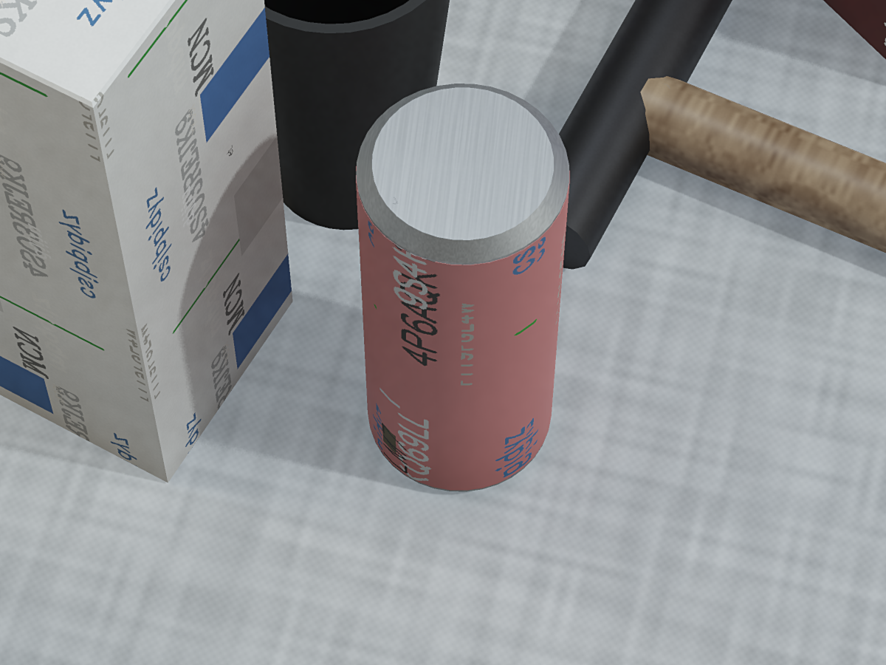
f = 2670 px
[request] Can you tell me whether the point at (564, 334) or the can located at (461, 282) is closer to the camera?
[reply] can located at (461, 282)
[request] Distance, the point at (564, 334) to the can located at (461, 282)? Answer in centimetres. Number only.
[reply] 13.6
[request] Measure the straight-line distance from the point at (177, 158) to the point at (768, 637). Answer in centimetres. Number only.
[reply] 21.8
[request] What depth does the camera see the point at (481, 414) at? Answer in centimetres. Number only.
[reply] 71.8
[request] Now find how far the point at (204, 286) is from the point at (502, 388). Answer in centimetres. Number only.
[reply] 8.5
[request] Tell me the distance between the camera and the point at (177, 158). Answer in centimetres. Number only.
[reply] 65.9
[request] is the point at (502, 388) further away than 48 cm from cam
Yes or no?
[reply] Yes
